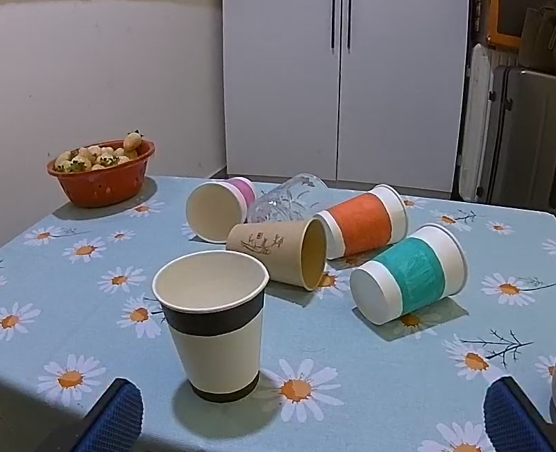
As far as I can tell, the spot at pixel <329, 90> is 169 centimeters from the camera.
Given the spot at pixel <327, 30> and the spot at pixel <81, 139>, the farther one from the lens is the spot at pixel <327, 30>.
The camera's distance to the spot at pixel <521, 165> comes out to 113 centimeters.
